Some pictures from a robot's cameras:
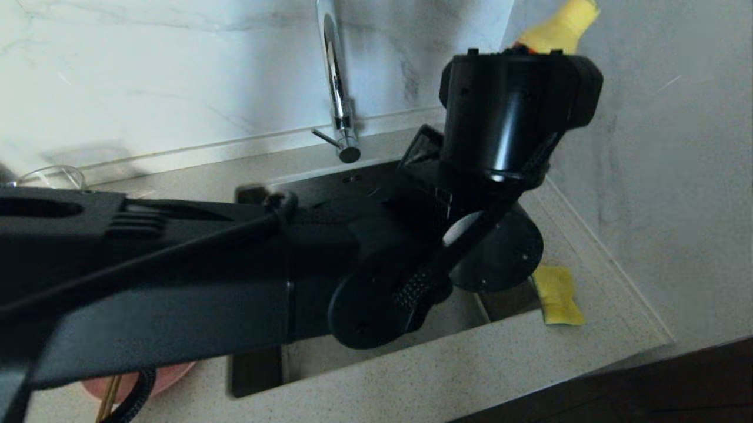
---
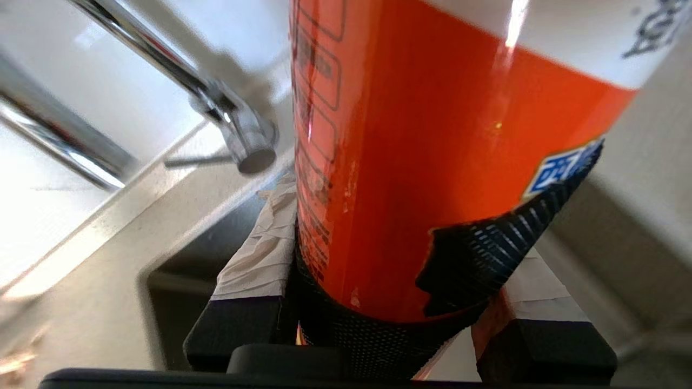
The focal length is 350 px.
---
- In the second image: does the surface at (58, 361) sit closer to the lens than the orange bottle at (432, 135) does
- No.
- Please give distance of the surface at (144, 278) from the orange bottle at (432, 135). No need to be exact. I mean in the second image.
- Straight line: 0.52 m.
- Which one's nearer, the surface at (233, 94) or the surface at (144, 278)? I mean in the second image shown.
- Pretty sure it's the surface at (233, 94).
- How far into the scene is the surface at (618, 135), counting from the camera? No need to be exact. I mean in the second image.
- About 0.32 m from the camera.
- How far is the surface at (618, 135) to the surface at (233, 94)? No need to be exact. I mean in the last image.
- Just about 0.39 m.
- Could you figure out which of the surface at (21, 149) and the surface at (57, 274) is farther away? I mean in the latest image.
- The farther one is the surface at (57, 274).
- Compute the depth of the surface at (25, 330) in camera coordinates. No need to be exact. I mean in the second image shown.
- 0.50 m from the camera.
